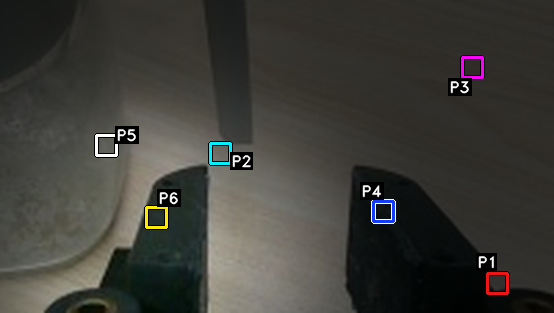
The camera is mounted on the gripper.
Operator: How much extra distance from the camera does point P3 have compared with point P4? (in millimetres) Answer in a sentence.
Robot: Point P3 is 133 millimeters farther back.
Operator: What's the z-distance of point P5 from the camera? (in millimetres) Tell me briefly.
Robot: 152 millimeters or so.
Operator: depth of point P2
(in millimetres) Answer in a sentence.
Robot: That's 189 millimeters.
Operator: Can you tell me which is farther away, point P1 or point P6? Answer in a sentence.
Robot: Point P1 lies farther out.
